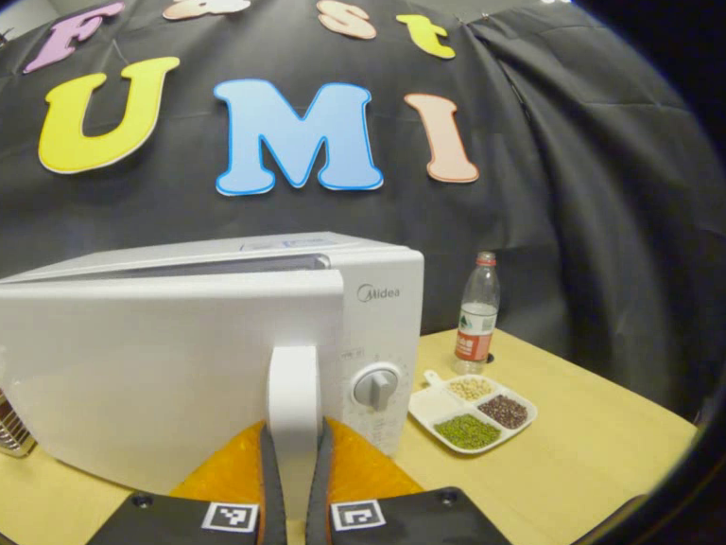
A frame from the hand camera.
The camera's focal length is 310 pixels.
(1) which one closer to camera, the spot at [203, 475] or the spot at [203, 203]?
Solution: the spot at [203, 475]
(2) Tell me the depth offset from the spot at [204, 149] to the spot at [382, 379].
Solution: -26.7 cm
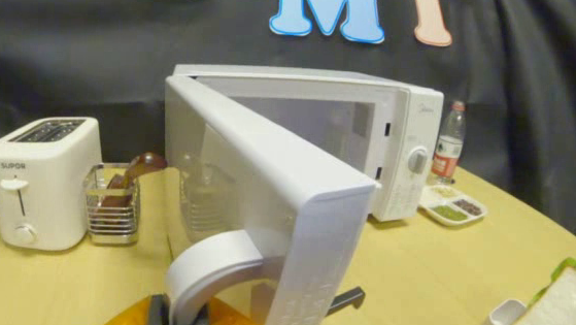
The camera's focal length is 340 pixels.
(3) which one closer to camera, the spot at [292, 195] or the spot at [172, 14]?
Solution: the spot at [292, 195]
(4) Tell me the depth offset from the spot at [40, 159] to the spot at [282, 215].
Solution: -23.2 cm
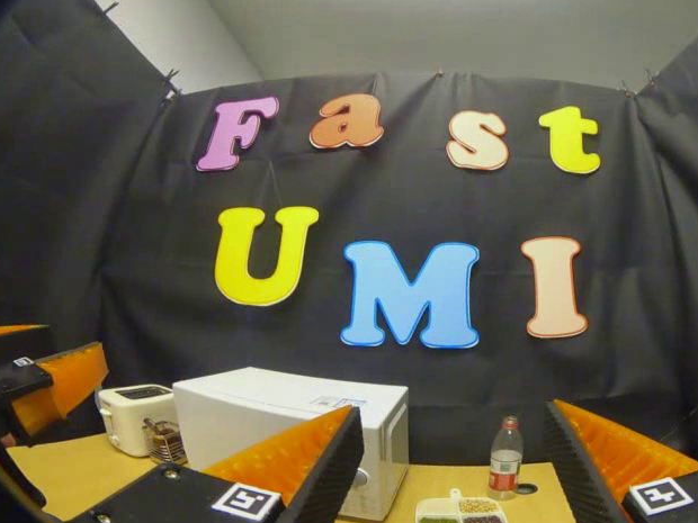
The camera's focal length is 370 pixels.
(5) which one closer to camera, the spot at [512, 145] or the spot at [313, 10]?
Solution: the spot at [512, 145]
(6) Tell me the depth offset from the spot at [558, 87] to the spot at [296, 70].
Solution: 155.2 cm
